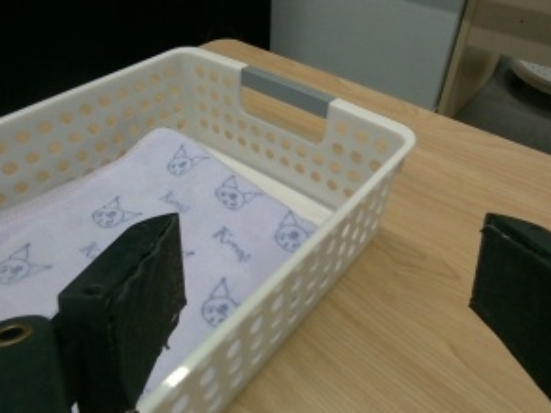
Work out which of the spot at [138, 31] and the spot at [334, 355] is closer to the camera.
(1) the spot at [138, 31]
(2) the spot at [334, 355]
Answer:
2
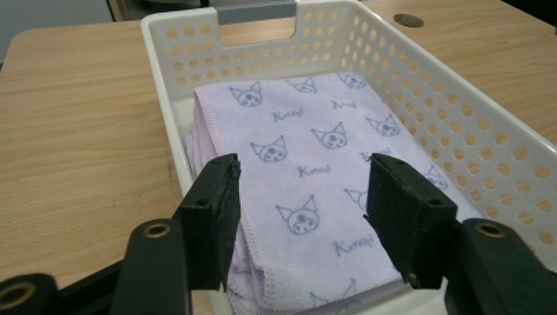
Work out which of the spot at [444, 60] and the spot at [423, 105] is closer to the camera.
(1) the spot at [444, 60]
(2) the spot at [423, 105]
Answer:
2
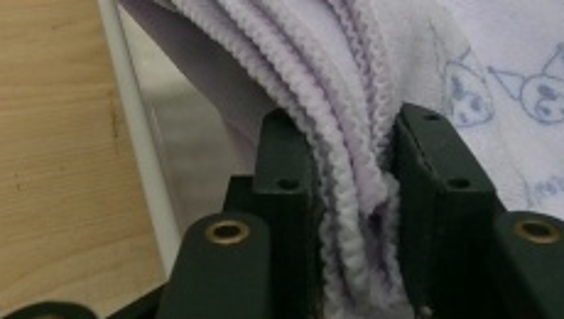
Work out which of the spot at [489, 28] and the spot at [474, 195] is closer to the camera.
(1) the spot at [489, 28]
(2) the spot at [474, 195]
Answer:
2
